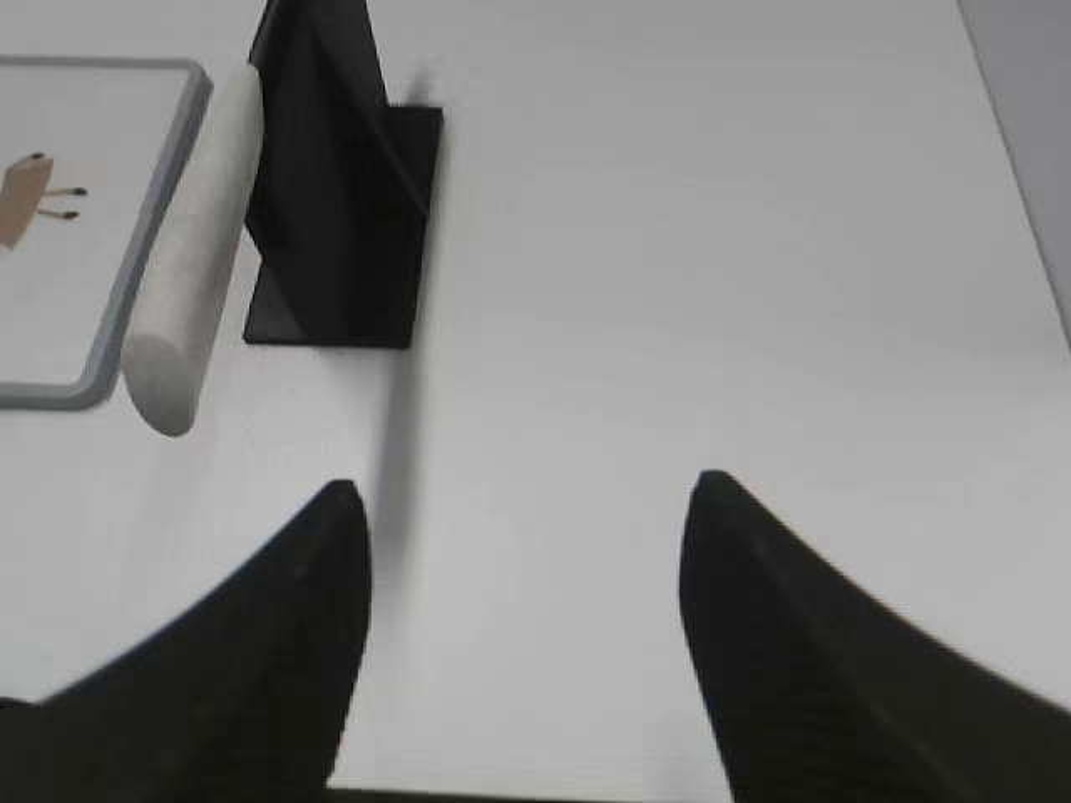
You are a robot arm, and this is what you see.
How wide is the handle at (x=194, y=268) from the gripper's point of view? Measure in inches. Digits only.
0.9

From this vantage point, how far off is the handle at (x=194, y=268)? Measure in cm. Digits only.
23.1

